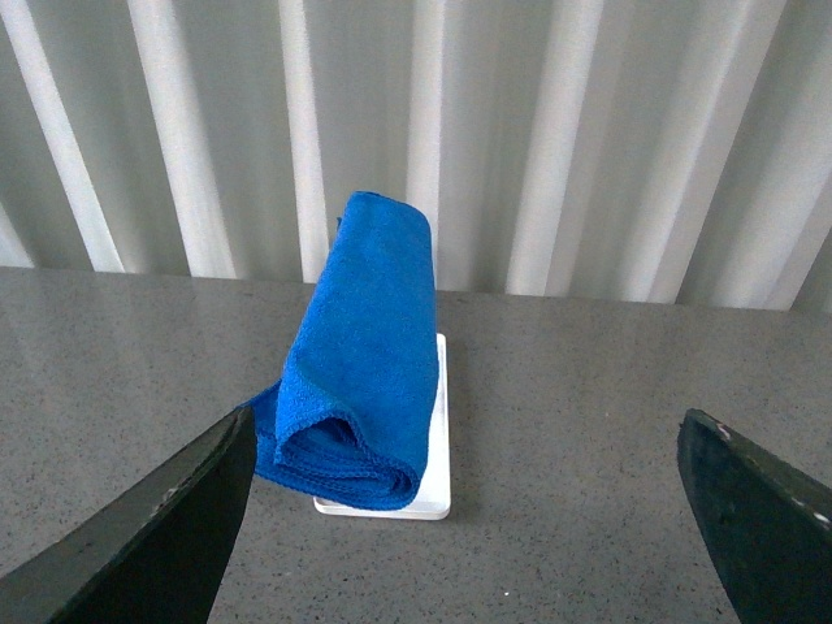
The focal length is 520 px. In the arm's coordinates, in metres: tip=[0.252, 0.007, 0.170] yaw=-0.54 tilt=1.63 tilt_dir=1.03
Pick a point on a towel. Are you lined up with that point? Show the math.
Towel: pixel (364, 351)
Where the gripper would land if lowered straight down: below the picture
Error right in the picture ≈ -0.038 m
Error up in the picture ≈ 0.208 m
Picture right, in the arm's axes = (cos(yaw), sin(yaw)) = (cos(-0.54), sin(-0.54)) = (0.858, -0.514)
Picture up, in the arm's axes = (-sin(yaw), cos(yaw)) = (0.514, 0.858)
Move = error right × picture right + error up × picture up = -0.038 × (0.858, -0.514) + 0.208 × (0.514, 0.858) = (0.074, 0.198) m
Goal = tip + move = (0.252, 0.007) + (0.074, 0.198) = (0.326, 0.205) m
Distance to move = √(0.074² + 0.198²) = 0.211 m
Lined up (within 0.02 m)? 0.211 ≥ 0.02, so no
